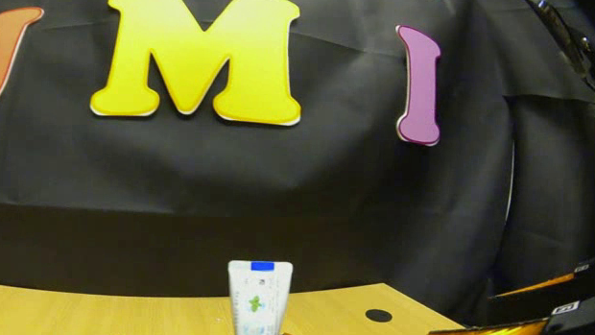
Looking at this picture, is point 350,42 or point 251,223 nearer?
point 251,223

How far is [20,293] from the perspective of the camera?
0.861 ft

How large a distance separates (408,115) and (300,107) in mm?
250

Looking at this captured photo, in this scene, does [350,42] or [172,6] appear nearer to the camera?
[172,6]

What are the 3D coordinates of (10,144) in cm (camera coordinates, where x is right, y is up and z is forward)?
(-42.4, 6.4, 30.8)

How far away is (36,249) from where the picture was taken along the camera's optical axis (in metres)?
0.298

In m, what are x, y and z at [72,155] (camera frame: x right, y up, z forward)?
(-0.321, 0.033, 0.355)

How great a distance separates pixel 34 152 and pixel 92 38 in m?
0.243

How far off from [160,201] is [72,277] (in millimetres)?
193

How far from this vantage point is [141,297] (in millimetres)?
370

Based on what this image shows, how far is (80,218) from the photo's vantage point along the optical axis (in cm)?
33.4

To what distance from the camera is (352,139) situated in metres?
0.546

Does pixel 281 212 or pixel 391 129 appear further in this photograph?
pixel 391 129

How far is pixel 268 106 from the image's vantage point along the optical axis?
48.9 centimetres

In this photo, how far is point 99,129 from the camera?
15.02 inches

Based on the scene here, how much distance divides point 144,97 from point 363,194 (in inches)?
16.54

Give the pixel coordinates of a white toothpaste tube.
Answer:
(256,324)

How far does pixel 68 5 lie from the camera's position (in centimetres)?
37.2
